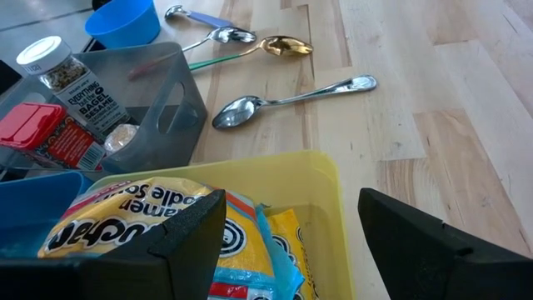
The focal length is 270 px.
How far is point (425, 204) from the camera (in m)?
0.200
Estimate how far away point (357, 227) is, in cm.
20.3
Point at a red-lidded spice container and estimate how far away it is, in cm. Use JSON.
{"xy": [42, 132], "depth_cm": 22.8}
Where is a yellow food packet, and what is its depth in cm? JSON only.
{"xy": [286, 229], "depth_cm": 18.6}
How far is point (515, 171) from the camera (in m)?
0.198
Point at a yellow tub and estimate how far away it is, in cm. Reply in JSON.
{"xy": [287, 180], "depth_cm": 19.8}
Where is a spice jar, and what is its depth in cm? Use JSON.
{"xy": [47, 61], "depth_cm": 23.9}
